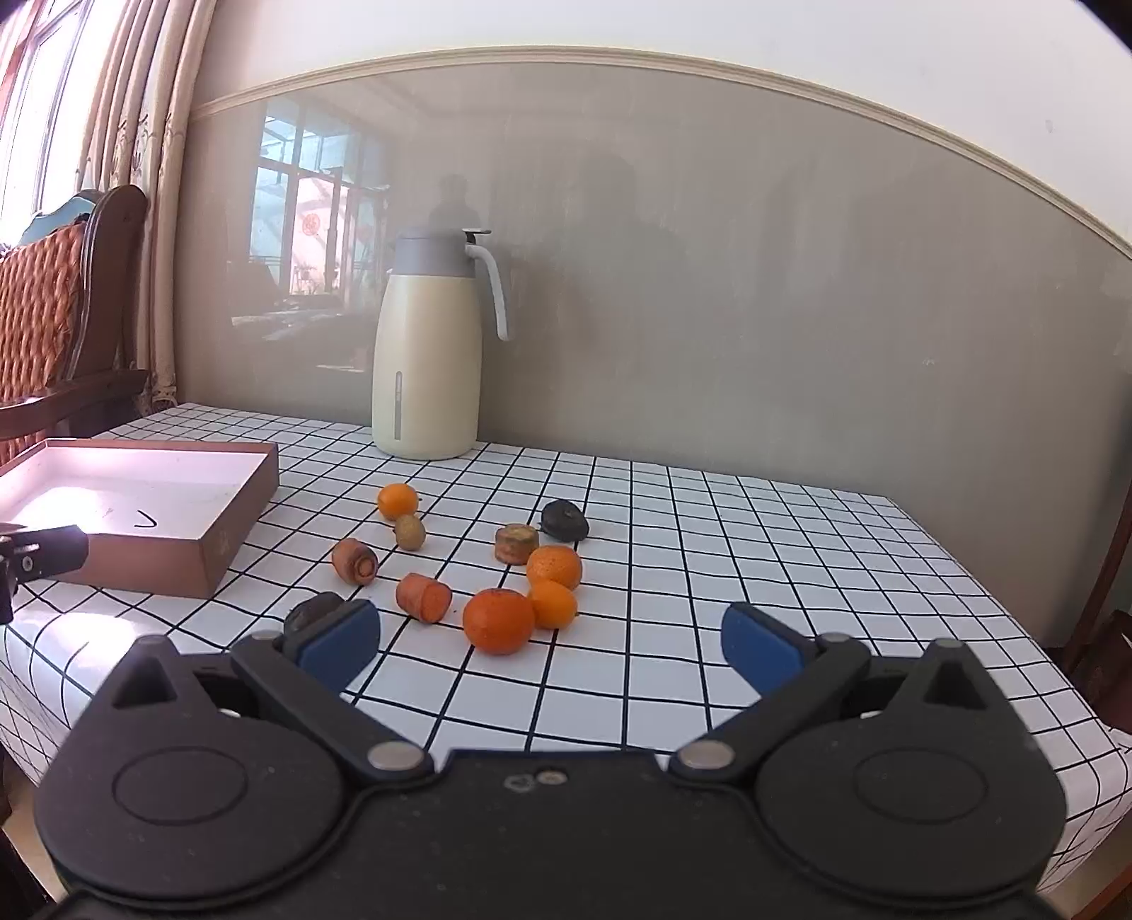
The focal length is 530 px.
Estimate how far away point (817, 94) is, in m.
0.520
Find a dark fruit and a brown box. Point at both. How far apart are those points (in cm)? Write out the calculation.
Dark fruit: pixel (564, 519), depth ~ 45.7 cm
Brown box: pixel (167, 512), depth ~ 40.3 cm
Difference across the image ~ 37.6 cm
Depth difference = 45.7 - 40.3 = 5.4 cm
Distance = sqrt(difference across the image**2 + depth difference**2) = sqrt(37.6**2 + 5.4**2) = 38.0 cm
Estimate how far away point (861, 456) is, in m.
0.672
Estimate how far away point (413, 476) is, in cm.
56.9
